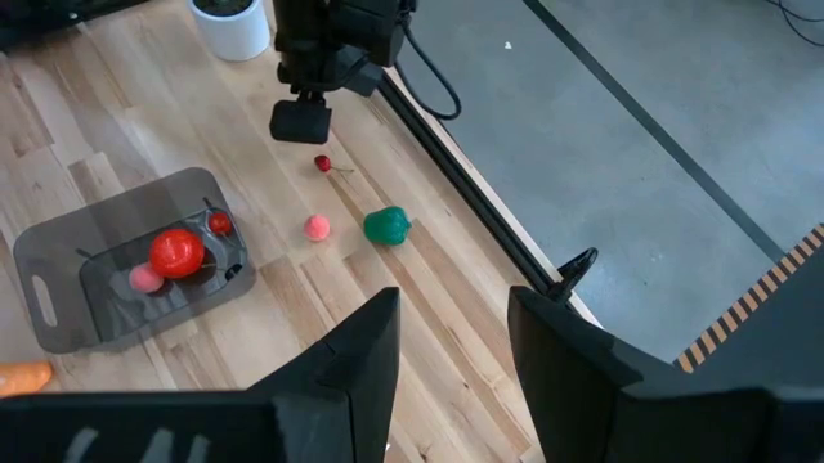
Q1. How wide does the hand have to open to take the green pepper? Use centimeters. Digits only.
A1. 5.4

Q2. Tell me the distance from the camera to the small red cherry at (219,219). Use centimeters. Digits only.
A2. 50.2

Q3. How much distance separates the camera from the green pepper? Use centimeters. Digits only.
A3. 50.9

